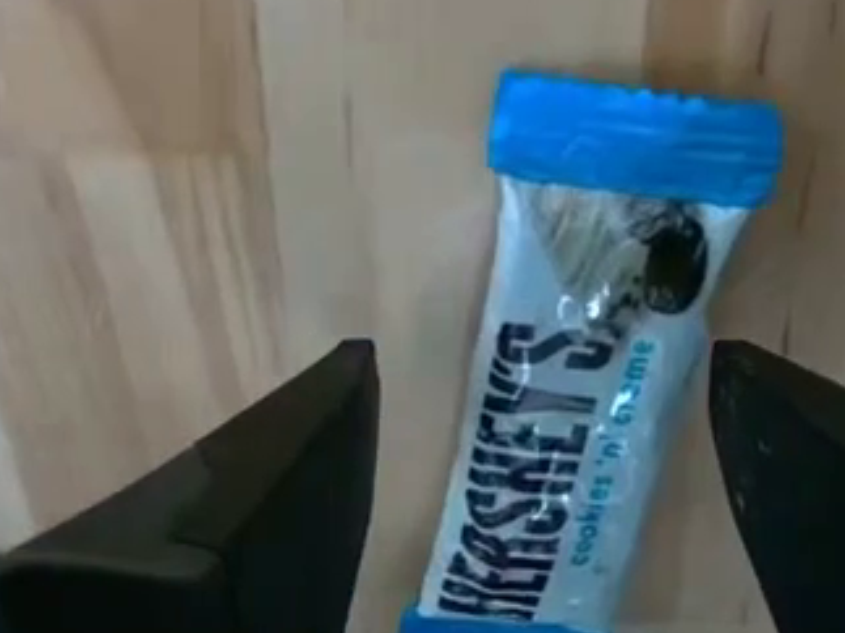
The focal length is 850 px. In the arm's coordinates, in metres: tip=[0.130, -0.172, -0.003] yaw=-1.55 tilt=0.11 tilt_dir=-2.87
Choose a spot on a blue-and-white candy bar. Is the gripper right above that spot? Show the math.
Blue-and-white candy bar: at (587, 435)
Where the gripper would land: (548, 375)
Gap right in the image ≈ 0.005 m
Gap up in the image ≈ -0.009 m
Image right, in the arm's axes = (cos(yaw), sin(yaw)) = (cos(-1.55), sin(-1.55)) = (0.021, -1.000)
Image up, in the arm's axes = (-sin(yaw), cos(yaw)) = (1.000, 0.021)
Move = gap right × image right + gap up × image up = 0.005 × (0.021, -1.000) + (-0.009) × (1.000, 0.021) = (-0.009, -0.005) m
Goal = tip + move = (0.130, -0.172) + (-0.009, -0.005) = (0.121, -0.177) m
Length of the move = √((-0.009)² + (-0.005)²) = 0.010 m
Lined up (within 0.02 m)? 0.010 < 0.02, so yes
